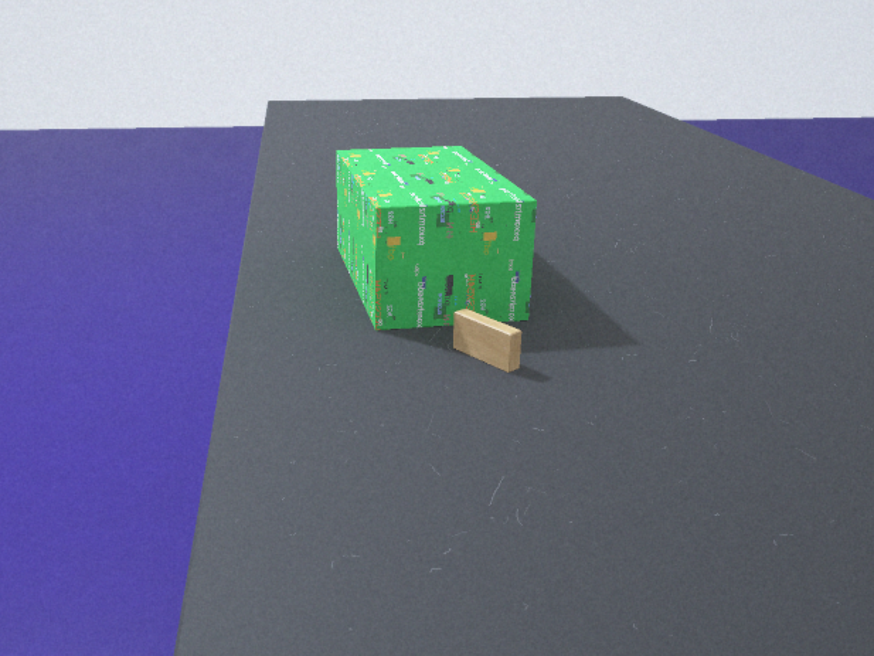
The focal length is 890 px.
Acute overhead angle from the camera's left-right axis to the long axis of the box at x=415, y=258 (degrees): 76°
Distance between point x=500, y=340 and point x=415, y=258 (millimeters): 99 millimetres
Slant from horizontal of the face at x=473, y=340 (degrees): 90°
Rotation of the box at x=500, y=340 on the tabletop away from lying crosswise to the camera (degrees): 47°
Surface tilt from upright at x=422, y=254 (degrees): 0°
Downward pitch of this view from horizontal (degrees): 23°
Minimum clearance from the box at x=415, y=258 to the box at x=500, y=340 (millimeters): 37 millimetres
